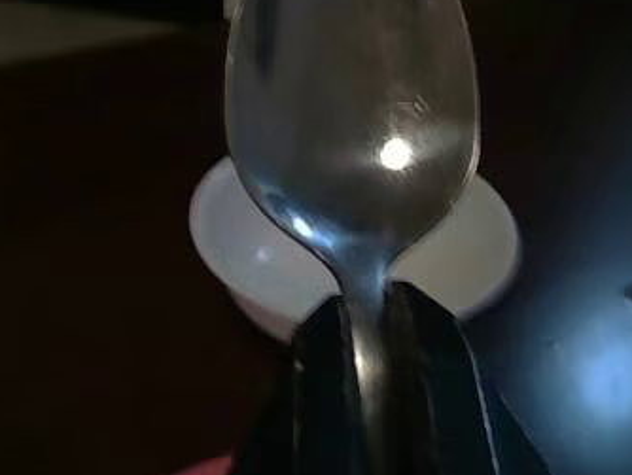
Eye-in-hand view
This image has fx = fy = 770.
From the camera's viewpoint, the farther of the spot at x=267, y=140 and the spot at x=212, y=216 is the spot at x=212, y=216.
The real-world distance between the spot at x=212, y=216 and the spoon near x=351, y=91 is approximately 26.3 cm.
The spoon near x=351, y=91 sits 11.4 cm from the camera.
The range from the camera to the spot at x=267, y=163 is 11.5 cm.
